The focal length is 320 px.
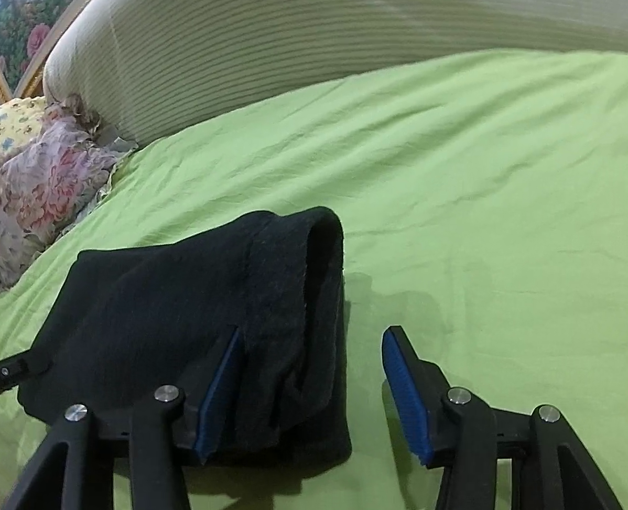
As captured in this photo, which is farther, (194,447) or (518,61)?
(518,61)

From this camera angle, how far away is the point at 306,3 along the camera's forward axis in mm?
311

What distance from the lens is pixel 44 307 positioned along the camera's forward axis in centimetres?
31.6

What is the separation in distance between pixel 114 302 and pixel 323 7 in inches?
15.26

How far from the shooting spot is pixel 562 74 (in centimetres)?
23.3

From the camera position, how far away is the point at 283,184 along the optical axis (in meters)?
0.29

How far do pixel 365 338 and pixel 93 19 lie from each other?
66.9cm

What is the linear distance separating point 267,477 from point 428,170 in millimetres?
230

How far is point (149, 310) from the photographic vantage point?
0.487ft

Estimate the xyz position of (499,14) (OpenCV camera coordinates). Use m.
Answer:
(0.229, -0.292, 0.260)

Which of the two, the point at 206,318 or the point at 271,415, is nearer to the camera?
the point at 271,415

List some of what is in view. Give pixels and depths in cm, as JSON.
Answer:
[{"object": "pants", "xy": [190, 308], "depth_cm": 14.1}]

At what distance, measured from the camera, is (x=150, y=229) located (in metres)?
0.33

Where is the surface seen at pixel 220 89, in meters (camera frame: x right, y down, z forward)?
(-0.139, -0.247, 0.423)

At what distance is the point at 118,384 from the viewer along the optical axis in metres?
0.13

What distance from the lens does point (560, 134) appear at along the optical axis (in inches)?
7.63

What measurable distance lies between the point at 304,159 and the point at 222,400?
25.3cm

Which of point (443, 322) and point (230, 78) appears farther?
point (230, 78)
